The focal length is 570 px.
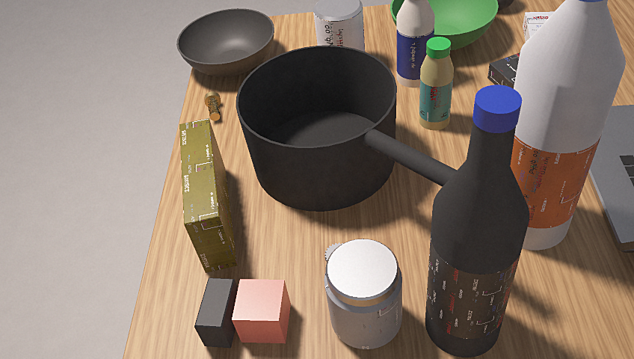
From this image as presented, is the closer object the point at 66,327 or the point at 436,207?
the point at 436,207

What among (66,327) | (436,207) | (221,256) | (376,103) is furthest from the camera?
(66,327)

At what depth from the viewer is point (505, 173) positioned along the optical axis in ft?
1.346

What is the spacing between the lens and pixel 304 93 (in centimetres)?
81.8

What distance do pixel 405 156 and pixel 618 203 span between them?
27.4 cm

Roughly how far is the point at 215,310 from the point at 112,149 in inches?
71.75

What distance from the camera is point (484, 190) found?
16.33 inches

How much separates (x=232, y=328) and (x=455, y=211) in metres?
0.294

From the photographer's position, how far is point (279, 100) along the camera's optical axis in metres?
0.806

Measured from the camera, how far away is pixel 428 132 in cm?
79.6

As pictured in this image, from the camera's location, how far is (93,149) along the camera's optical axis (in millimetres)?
2257

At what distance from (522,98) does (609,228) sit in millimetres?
234

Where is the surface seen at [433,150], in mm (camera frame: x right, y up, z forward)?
(158, 39, 771)

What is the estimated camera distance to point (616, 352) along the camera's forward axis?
0.556 m

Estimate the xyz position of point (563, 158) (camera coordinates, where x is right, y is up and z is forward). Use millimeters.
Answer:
(234, 20, 539)

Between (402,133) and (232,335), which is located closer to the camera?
(232,335)

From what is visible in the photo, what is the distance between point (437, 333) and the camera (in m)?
0.562

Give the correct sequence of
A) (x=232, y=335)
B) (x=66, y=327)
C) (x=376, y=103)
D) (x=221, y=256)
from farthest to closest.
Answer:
(x=66, y=327) → (x=376, y=103) → (x=221, y=256) → (x=232, y=335)

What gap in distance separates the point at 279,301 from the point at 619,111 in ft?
1.743

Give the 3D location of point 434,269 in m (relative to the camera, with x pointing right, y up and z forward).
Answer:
(0.103, -0.080, 0.500)

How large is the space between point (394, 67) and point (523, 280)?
0.419m

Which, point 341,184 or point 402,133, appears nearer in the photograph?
point 341,184

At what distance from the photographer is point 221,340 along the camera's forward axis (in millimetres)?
591
